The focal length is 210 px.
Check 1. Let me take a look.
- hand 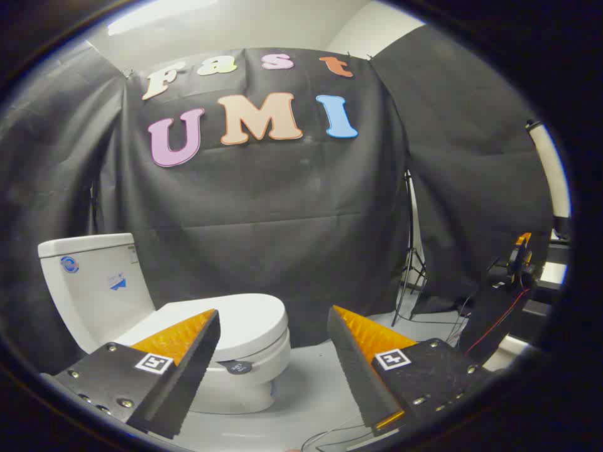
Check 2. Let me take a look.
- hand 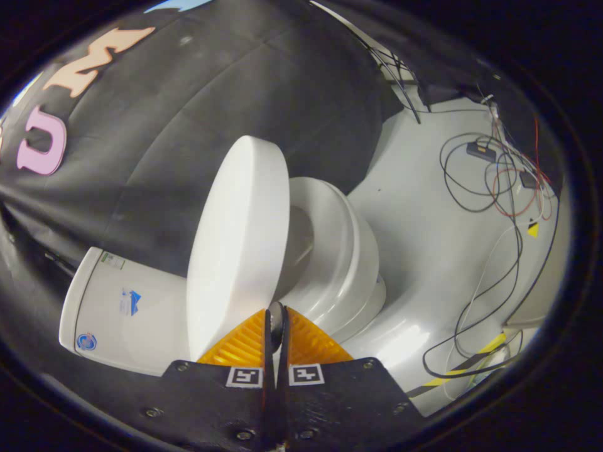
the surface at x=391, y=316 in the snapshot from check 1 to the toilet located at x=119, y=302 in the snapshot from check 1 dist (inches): 53.6
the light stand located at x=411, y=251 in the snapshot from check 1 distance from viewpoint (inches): 41.2
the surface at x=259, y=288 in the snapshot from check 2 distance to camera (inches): 4.9
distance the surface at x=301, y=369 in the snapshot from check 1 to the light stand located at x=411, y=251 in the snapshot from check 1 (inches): 35.1
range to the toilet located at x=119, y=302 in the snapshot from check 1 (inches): 14.7
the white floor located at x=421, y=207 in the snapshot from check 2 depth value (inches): 24.2
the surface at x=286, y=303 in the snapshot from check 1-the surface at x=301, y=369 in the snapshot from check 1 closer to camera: surface at x=301, y=369 in the snapshot from check 1
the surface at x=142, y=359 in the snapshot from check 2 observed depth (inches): 8.8
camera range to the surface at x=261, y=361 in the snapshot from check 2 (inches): 2.9
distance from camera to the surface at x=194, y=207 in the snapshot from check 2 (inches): 26.1
